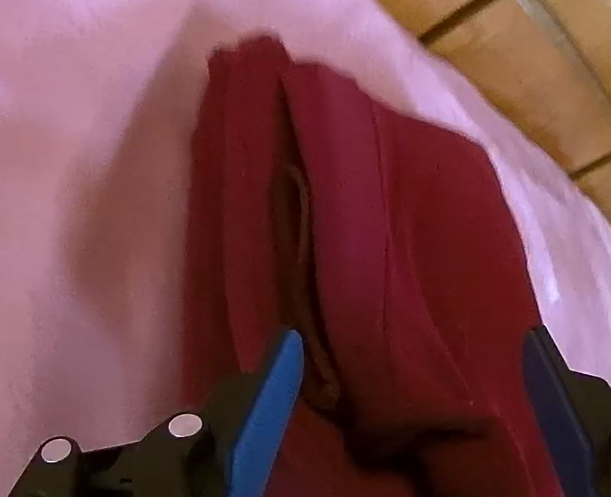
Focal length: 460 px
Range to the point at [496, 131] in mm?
496 millimetres
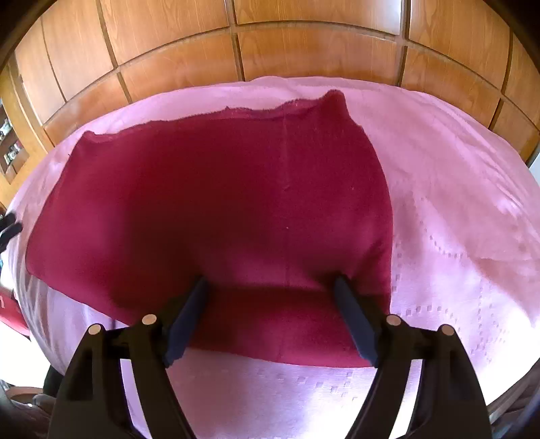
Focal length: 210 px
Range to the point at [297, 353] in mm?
94 millimetres
